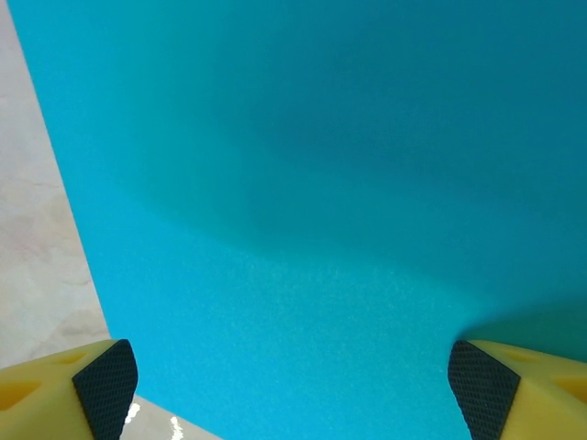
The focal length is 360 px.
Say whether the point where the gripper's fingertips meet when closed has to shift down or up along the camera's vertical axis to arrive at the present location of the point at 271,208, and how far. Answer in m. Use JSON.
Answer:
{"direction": "up", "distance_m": 0.039}

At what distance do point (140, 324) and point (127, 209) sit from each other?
5.6 centimetres

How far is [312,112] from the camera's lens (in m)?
0.08

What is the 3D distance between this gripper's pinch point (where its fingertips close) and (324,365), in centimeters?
2.7

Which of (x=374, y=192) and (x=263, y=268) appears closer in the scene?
(x=374, y=192)

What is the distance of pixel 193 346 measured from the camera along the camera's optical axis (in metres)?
0.14

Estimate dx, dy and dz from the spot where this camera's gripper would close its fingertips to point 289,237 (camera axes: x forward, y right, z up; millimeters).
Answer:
(8, -1, 30)

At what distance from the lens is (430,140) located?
0.07m

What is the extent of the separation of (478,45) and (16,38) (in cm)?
13.8

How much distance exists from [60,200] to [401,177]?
0.14 meters

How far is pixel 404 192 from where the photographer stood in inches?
3.19

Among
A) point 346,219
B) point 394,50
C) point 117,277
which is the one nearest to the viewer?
point 394,50

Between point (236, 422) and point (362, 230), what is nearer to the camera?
point (362, 230)

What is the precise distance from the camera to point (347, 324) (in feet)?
0.34

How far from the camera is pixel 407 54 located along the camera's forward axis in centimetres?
6.9

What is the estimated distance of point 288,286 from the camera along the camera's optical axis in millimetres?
108

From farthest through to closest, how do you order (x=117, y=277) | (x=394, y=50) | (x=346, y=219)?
(x=117, y=277) → (x=346, y=219) → (x=394, y=50)

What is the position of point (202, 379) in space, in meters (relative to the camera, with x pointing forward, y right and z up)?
(0.150, -0.036, -0.067)

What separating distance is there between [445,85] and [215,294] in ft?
0.31

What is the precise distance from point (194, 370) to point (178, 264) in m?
0.05

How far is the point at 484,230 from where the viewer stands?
0.251 ft

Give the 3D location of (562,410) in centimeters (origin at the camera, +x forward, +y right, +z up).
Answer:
(5.8, 4.4, -3.1)

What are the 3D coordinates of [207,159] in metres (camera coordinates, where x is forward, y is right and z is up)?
(0.102, -0.023, 0.018)

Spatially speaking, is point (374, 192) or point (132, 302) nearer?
point (374, 192)

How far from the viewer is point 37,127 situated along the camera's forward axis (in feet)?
0.43

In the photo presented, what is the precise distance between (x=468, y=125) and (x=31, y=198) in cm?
17.0

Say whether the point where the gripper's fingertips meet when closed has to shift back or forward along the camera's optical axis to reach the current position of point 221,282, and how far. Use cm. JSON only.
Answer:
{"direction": "forward", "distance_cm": 2.8}
